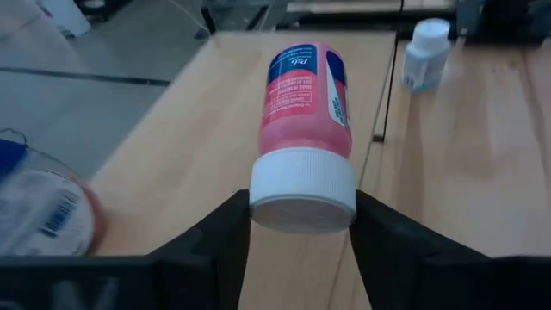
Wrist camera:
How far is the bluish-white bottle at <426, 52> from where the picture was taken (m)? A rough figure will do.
0.36 meters
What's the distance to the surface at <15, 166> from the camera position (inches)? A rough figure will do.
5 inches
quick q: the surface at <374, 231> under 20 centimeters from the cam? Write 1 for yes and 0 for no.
1
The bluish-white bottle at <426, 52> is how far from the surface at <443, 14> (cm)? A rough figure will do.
19 centimeters
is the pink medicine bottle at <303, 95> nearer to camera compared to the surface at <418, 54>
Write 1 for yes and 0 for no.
1
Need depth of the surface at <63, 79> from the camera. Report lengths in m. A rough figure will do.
2.43 meters
